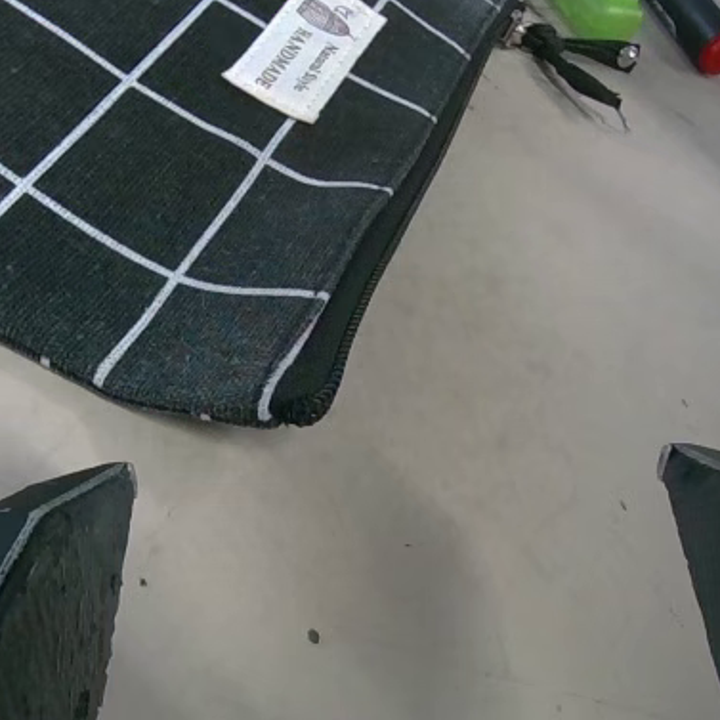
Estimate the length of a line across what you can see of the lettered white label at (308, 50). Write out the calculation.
True span ≈ 2.2 cm
Edges: (269, 22), (346, 77)
Apparent span = √((346 − 269)² + (77 − 22)²) = 95 px
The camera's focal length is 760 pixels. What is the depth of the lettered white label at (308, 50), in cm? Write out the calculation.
Depth = focal length × true span ÷ apparent span = 760 × 2.2 ÷ 95 = 17.6 cm
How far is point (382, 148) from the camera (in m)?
0.171
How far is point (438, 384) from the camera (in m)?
0.157
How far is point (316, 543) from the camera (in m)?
0.130
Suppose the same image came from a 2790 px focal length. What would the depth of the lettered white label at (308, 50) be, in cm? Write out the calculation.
Depth = focal length × true span ÷ apparent span = 2790 × 2.2 ÷ 95 = 64.6 cm
